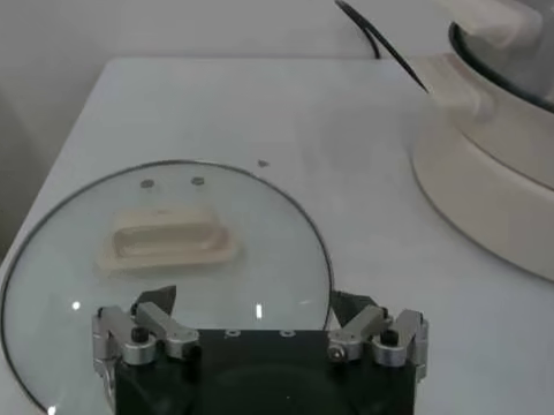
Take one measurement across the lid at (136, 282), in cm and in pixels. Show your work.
Physical size: about 28.5 cm
Opposite edges: (1, 336), (306, 215)
Size in the image = sqrt((306 - 1)^2 + (336 - 215)^2) = 328 px
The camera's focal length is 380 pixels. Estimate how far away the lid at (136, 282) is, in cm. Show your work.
Distance = focal length * physical size / size in the image = 380 * 28.5 / 328 = 33.0 cm
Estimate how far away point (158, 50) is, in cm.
61.9
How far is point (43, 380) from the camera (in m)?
0.27
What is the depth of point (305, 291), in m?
0.32
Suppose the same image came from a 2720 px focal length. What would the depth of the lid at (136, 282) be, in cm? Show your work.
Distance = focal length * physical size / size in the image = 2720 * 28.5 / 328 = 236.3 cm
